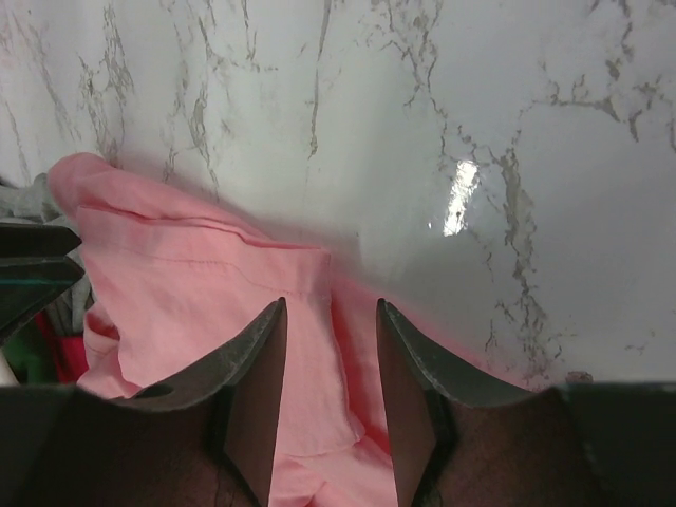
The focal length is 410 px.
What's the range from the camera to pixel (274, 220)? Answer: 0.182m.
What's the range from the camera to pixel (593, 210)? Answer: 0.108m.
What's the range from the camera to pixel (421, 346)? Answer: 0.100m.
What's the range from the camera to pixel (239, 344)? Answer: 0.102m.
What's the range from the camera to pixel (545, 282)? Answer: 0.119m.
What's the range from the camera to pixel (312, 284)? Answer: 0.160m.
